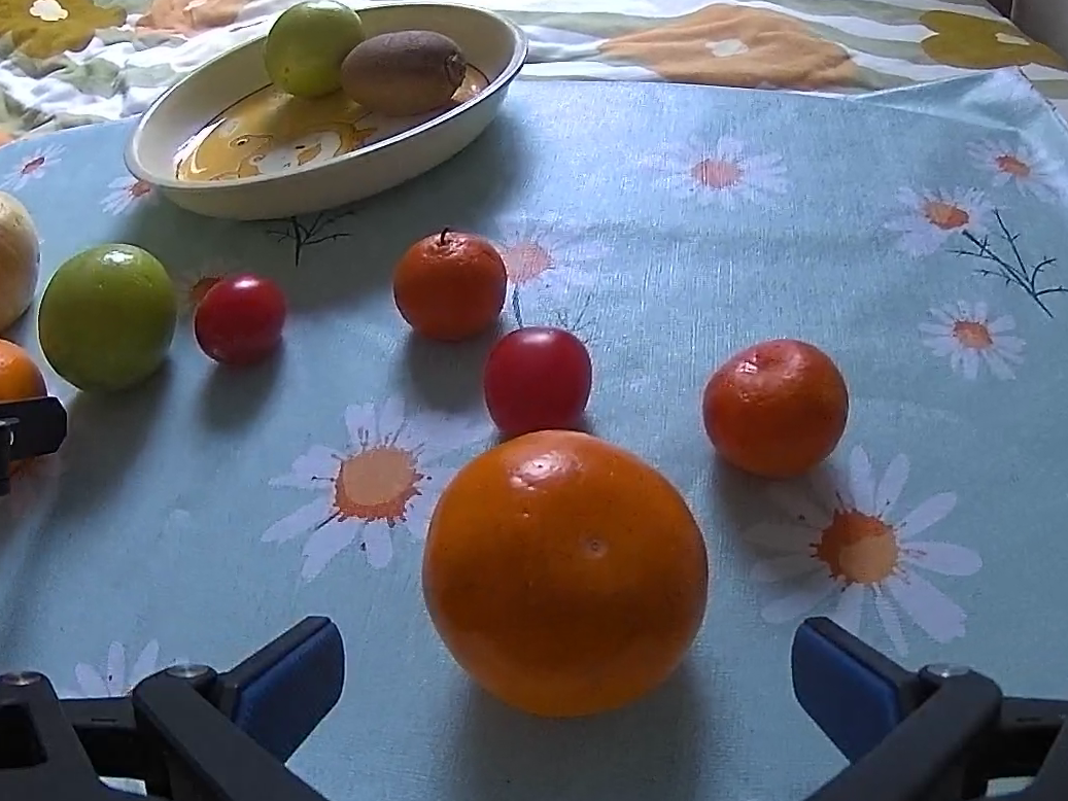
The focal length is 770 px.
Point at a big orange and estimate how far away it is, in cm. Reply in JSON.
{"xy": [566, 572], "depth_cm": 12.6}
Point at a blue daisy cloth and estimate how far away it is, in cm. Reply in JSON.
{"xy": [760, 243], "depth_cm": 27.7}
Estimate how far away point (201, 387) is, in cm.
25.0
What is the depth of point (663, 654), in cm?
13.4
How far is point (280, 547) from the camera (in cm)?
20.7
